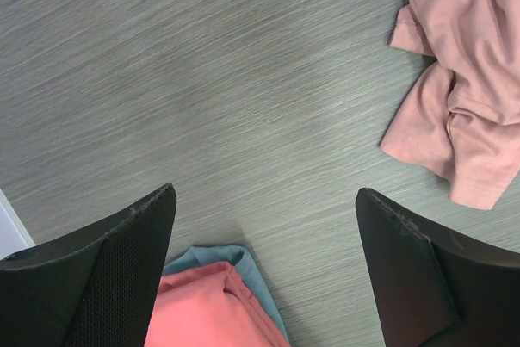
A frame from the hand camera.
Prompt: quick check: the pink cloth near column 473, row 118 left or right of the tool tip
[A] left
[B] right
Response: B

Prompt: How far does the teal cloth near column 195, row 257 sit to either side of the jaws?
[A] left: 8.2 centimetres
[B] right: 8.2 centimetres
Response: A

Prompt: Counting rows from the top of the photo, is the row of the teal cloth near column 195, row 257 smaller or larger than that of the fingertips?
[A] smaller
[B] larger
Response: B

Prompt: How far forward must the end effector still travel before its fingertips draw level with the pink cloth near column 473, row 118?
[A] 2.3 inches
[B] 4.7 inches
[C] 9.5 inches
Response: B

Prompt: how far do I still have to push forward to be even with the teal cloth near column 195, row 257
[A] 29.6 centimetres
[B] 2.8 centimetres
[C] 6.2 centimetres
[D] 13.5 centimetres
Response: C

